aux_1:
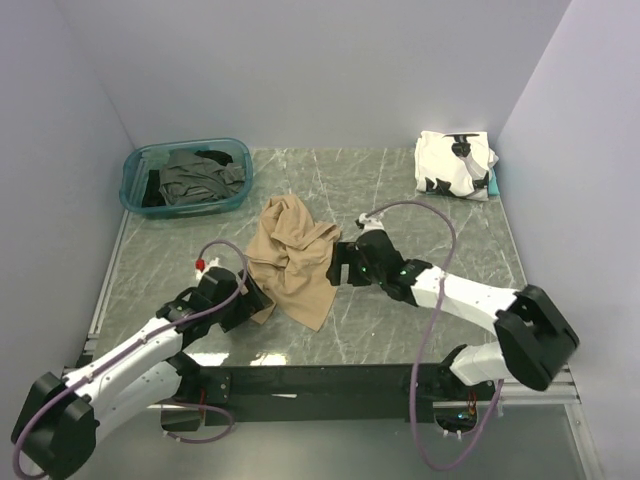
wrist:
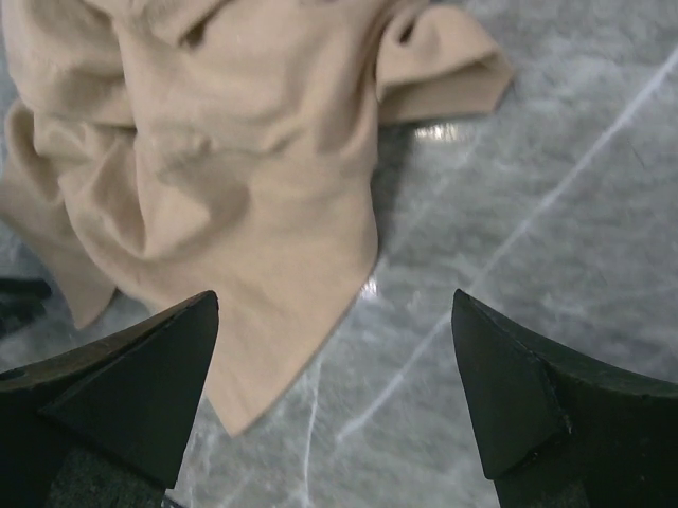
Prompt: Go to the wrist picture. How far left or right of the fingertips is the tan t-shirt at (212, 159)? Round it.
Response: left: 2in

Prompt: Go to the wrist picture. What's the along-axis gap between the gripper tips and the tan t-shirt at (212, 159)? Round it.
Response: roughly 3in

